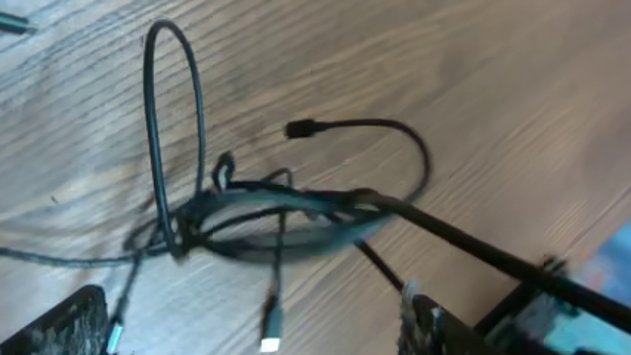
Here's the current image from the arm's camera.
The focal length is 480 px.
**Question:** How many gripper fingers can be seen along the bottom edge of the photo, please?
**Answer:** Two gripper fingers

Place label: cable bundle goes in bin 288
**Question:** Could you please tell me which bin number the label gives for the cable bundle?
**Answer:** The label says the cable bundle goes in bin 288.

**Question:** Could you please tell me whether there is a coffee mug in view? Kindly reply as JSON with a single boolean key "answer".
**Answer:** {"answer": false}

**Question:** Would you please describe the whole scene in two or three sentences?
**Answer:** A tangle of dark cables lies on a brown wood-grain surface, with some of the plug ends sticking out from the bundle. Dark, textured gripper fingers reach in from the bottom edge, and something blurry and blue-green shows in the lower right corner.

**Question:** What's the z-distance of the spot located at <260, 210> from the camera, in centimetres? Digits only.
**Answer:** 38.2

